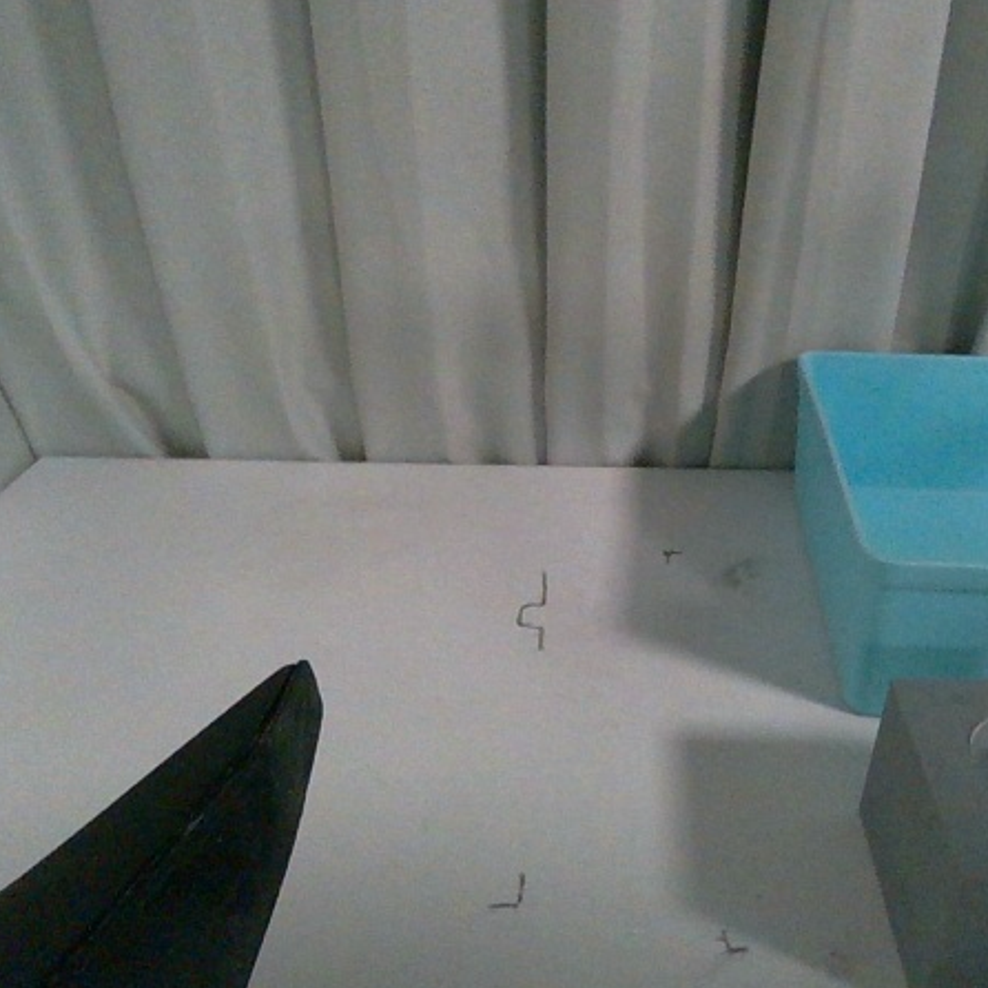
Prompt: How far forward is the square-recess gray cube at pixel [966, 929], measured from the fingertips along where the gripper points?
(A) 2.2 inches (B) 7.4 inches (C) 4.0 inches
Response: C

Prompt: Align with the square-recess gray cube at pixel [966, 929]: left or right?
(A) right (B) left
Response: A

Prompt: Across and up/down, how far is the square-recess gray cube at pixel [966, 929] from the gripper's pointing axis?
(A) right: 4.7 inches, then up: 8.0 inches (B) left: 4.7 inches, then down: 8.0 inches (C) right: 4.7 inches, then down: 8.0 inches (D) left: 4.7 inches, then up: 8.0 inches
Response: C

